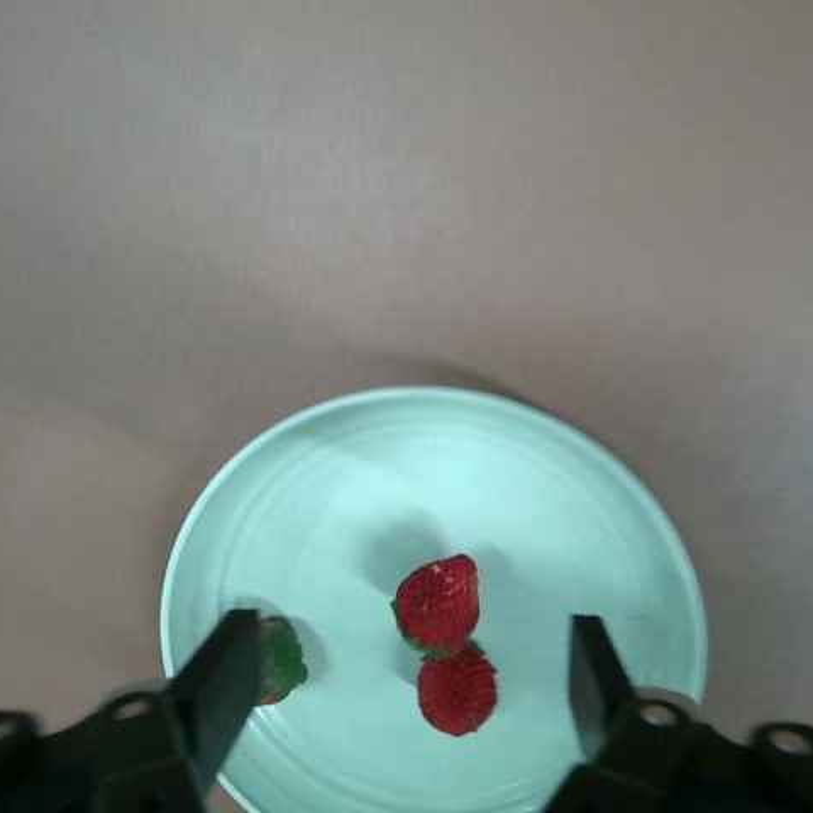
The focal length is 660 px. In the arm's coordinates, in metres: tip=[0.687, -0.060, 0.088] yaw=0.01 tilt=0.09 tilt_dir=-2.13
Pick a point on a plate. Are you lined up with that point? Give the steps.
Plate: pixel (332, 493)
Where the gripper would land: (440, 540)
Offset right in the image ≈ -0.040 m
Offset up in the image ≈ 0.019 m
Image right, in the arm's axes = (cos(yaw), sin(yaw)) = (cos(0.01), sin(0.01)) = (1.000, 0.010)
Image up, in the arm's axes = (-sin(yaw), cos(yaw)) = (-0.010, 1.000)
Move = offset right · image right + offset up · image up = -0.040 · (1.000, 0.010) + 0.019 · (-0.010, 1.000) = (-0.040, 0.019) m
Target = tip + move = (0.687, -0.060) + (-0.040, 0.019) = (0.647, -0.041) m
Length of the move = √((-0.040)² + 0.019²) = 0.044 m
Lined up (within 0.02 m)? 0.044 ≥ 0.02, so no
